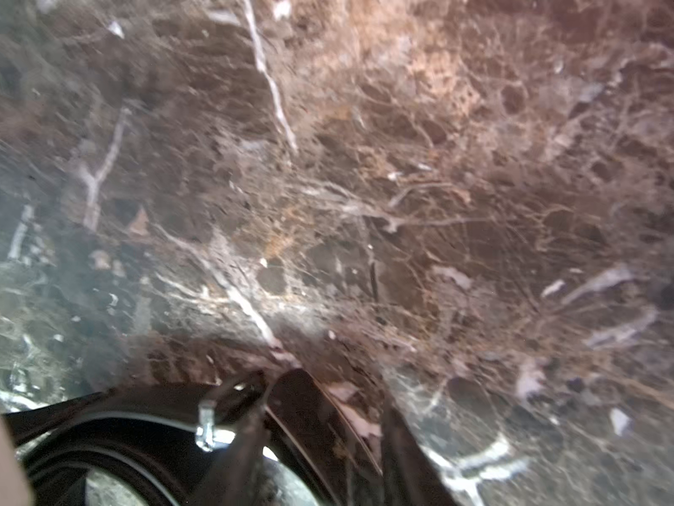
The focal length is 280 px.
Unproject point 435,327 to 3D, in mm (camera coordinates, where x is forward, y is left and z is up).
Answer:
(121, -41, -29)

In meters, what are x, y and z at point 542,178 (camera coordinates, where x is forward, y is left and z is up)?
(0.114, -0.078, 0.026)

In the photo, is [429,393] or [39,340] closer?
[429,393]

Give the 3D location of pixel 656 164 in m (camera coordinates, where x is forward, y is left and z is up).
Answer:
(0.107, -0.111, 0.029)

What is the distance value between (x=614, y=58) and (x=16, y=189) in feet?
1.04

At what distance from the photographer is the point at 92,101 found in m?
0.16

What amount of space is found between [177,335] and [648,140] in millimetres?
215

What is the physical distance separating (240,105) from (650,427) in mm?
206

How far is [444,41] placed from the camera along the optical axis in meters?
0.12

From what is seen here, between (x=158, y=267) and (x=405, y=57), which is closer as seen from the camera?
(x=405, y=57)

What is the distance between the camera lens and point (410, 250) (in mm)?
123

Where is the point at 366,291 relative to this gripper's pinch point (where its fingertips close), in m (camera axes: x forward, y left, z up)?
(0.033, -0.018, 0.037)

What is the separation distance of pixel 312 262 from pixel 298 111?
0.218 feet

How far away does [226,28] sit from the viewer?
0.462 feet

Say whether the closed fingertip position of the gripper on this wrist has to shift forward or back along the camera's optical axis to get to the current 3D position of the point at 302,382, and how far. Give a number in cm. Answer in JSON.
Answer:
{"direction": "forward", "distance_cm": 3.3}

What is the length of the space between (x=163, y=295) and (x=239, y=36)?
0.430ft

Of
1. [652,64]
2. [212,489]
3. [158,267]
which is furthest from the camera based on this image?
[158,267]

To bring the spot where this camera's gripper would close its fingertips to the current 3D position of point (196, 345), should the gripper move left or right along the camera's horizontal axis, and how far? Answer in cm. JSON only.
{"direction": "left", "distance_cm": 7.0}

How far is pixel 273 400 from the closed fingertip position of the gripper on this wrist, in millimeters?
26

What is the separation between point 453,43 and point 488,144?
1.61 inches

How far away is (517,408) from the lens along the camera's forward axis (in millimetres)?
115

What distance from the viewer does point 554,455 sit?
11.3 centimetres

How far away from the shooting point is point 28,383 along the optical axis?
0.17 meters

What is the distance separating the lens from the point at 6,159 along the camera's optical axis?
17.6cm

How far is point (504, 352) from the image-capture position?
0.12 metres

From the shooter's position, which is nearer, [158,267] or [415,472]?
[415,472]

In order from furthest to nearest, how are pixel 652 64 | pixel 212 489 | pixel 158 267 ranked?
pixel 158 267 → pixel 652 64 → pixel 212 489
